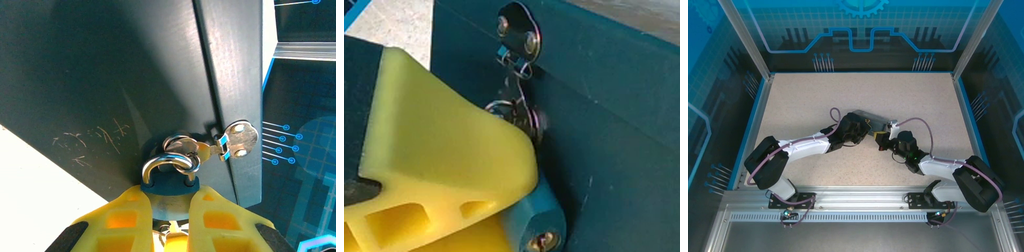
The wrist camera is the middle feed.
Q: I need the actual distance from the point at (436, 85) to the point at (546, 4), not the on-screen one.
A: 2.7 cm.
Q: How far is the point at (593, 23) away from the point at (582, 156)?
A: 2.7 cm.
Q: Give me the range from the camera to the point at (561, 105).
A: 10.7 cm.
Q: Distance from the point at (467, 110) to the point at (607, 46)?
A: 3.3 cm.
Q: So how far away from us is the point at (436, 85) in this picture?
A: 10.4 cm.
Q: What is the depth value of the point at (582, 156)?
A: 10.2 cm.
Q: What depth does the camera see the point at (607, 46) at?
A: 8.8 cm.
